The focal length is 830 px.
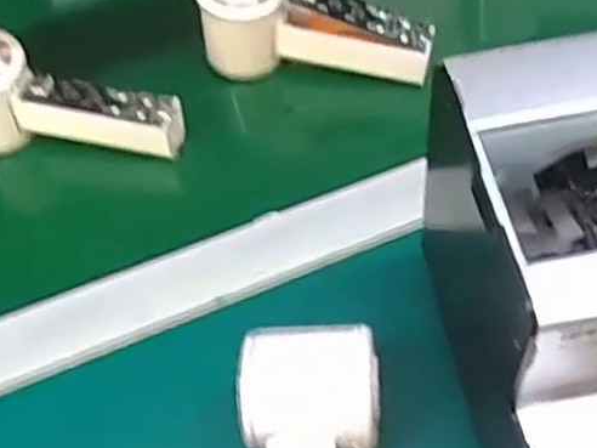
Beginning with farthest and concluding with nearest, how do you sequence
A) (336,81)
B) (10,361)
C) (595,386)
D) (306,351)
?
(336,81) → (10,361) → (306,351) → (595,386)

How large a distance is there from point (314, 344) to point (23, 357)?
6.35 inches

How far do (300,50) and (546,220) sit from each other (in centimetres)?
20.8

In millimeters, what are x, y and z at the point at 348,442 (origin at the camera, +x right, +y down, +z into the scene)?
(22, 94, 356)

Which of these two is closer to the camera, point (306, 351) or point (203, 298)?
point (306, 351)

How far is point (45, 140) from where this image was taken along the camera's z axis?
0.535 m

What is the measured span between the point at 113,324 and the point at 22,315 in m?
0.053

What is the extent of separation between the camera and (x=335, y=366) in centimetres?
36.0

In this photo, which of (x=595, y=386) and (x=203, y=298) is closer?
(x=595, y=386)

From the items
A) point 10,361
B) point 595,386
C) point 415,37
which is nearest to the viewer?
point 595,386

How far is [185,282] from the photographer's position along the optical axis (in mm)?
462

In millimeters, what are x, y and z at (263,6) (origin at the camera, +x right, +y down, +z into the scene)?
(-21, -134, 516)

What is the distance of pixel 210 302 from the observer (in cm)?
45.1

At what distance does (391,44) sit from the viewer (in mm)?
516

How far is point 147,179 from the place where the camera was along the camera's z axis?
536 mm

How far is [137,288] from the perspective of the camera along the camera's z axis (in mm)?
463

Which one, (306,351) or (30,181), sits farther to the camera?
(30,181)

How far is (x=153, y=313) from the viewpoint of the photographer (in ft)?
1.476

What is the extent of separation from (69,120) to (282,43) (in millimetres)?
141

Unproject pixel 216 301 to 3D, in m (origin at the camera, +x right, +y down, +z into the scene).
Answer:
(-0.044, 0.042, 0.451)

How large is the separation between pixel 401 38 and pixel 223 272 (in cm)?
18.4

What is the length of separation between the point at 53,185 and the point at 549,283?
1.163ft

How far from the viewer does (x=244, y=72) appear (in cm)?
55.5
